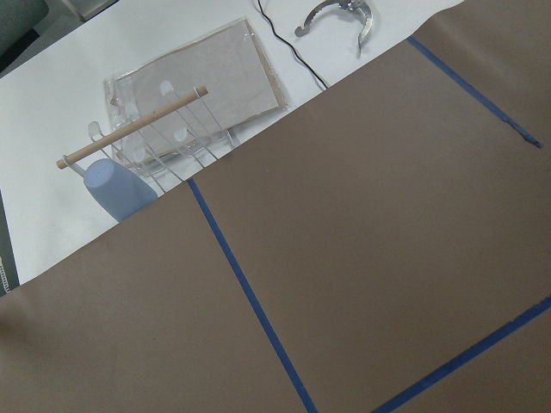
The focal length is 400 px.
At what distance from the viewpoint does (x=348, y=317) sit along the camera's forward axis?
1.552ft

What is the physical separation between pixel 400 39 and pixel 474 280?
50.1cm

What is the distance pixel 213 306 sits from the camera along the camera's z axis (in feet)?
1.714

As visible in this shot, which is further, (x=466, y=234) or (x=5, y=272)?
(x=5, y=272)

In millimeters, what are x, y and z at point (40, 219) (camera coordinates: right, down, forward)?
(-470, 22, 796)

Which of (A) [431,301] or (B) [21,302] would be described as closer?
(A) [431,301]

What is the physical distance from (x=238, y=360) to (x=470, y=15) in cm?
59.7

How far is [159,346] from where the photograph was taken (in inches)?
20.46

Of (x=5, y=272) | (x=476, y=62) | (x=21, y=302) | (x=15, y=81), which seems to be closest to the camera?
(x=476, y=62)

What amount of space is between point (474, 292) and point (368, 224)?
0.143 metres

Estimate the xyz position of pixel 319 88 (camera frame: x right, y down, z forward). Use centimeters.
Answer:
(8.3, -22.7, 75.4)

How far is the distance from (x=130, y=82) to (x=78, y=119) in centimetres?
14.0

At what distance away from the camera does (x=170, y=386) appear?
495mm

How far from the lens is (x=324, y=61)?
0.778m

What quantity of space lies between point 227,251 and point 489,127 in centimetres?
38.3

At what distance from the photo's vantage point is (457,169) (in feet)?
1.676

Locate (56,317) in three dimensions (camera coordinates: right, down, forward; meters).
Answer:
(-0.318, 0.158, 0.579)

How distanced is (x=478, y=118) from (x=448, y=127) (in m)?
0.040

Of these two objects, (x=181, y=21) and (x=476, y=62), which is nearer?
(x=476, y=62)

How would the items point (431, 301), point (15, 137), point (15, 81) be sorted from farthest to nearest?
1. point (15, 81)
2. point (15, 137)
3. point (431, 301)

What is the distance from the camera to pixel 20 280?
2.443 feet

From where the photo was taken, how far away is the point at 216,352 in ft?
1.631

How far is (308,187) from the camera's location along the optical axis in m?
0.556
